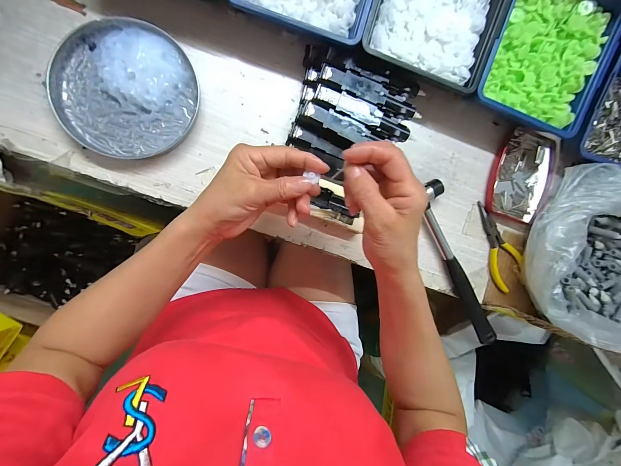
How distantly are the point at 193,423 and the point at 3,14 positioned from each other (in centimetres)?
44.2

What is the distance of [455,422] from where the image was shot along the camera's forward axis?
297 millimetres

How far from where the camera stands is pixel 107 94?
319 mm

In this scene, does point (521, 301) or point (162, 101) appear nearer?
point (162, 101)

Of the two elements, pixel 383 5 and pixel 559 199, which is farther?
pixel 559 199

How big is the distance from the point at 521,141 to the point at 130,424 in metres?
0.523

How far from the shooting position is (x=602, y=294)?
39.9 cm

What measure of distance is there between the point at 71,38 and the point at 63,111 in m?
0.074

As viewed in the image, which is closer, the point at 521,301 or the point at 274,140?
the point at 274,140

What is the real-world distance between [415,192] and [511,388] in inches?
33.41

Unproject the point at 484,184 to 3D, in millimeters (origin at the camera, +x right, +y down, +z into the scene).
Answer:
(239, -67, 398)

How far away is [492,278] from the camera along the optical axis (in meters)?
0.403

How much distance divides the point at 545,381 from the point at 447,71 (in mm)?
701

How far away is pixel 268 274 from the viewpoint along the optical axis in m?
0.524

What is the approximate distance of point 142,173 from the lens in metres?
0.331

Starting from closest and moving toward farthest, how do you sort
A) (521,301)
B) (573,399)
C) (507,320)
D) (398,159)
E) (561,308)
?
(398,159) → (561,308) → (521,301) → (507,320) → (573,399)

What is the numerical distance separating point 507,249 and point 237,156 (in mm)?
378

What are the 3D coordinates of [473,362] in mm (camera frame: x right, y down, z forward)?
(298, 236, 531)

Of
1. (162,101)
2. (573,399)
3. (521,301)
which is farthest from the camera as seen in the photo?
(573,399)

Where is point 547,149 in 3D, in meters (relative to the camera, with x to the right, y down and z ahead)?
(0.332, -0.117, 0.407)

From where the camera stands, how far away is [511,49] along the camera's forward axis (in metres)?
0.356

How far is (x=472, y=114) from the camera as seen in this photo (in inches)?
15.67

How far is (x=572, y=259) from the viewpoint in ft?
1.125
